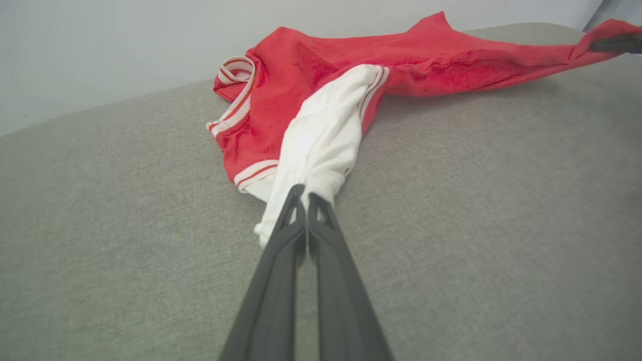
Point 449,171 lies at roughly 0.21 meters from the camera.
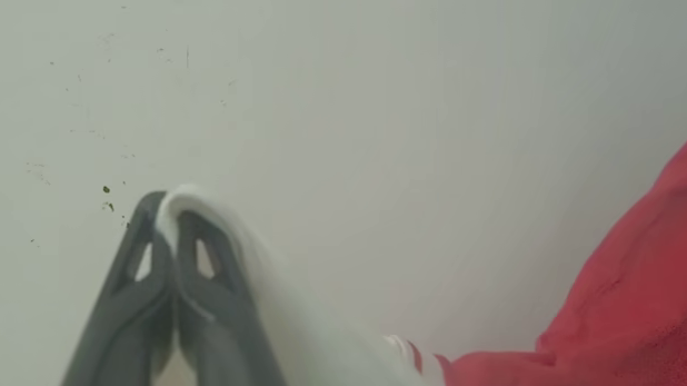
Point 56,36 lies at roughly 0.32 meters from the camera.
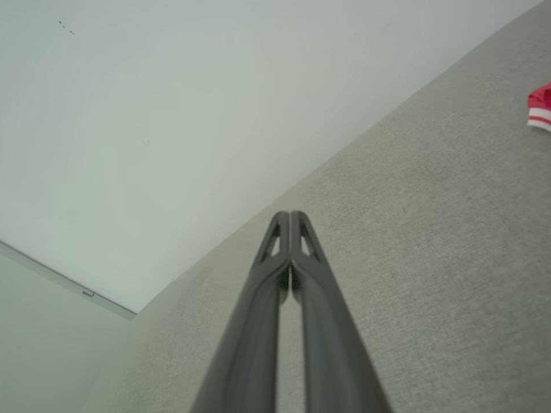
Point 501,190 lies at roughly 0.19 meters from the camera.
